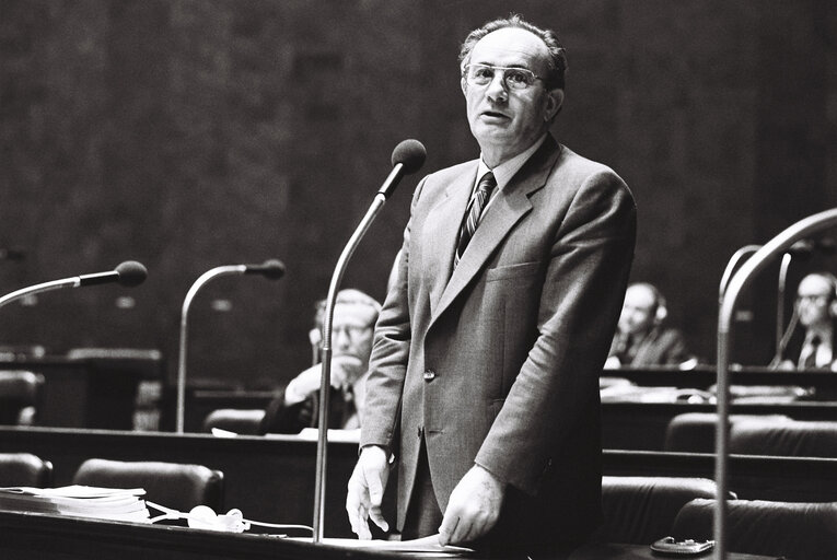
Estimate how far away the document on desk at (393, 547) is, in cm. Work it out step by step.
Opposite edges: (292, 539), (471, 552)
True span across the line of sight ≈ 30.6 cm
Apparent span = √((471 - 292)² + (552 - 539)²) = 179 px
Focal length ≈ 2420 px
Distance = focal length · true span / apparent span = 2420 · 30.6 / 179 = 413.7 cm
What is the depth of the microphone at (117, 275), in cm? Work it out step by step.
Opposite edges: (78, 276), (147, 277)
True span across the line of sight ≈ 19.5 cm
Apparent span = √((147 - 78)² + (277 - 276)²) = 69 px
Distance = focal length · true span / apparent span = 2420 · 19.5 / 69 = 683.9 cm
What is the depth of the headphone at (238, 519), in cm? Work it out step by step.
Opposite edges: (151, 510), (309, 526)
True span across the line of sight ≈ 32.7 cm
Apparent span = √((309 - 151)² + (526 - 510)²) = 159 px
Distance = focal length · true span / apparent span = 2420 · 32.7 / 159 = 497.7 cm
